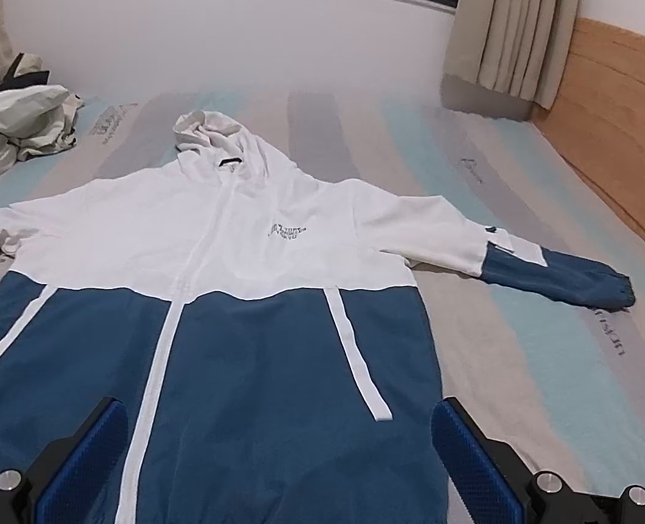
Question: The surface at <288, 104> and the surface at <313, 326>: distance? Answer in inches. Format: JSON
Answer: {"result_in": 35.5}

Question: What's the distance to the surface at <38, 370> from the camera position? Answer in inches. Format: JSON
Answer: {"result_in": 11.4}

Question: whether the surface at <288, 104> is farther from the viewer than the surface at <313, 326>
Format: JSON
Answer: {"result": true}

Question: Straight-line distance, the surface at <156, 472> to the surface at <293, 234>? Answer in inches. Format: JSON
Answer: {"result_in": 15.0}

Question: Checking: how far is the surface at <379, 273> from the surface at <38, 370>? Answer in inches. Format: JSON
Answer: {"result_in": 16.5}

Question: Depth to the surface at <379, 273>, please. Answer in inches. Format: JSON
Answer: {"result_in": 19.0}

Question: Is the surface at <293, 234> nearer the camera than the surface at <156, 472> is? Format: JSON
Answer: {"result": false}

Question: Quick one: depth of the surface at <588, 163>? Answer in inches. Format: JSON
Answer: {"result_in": 38.2}

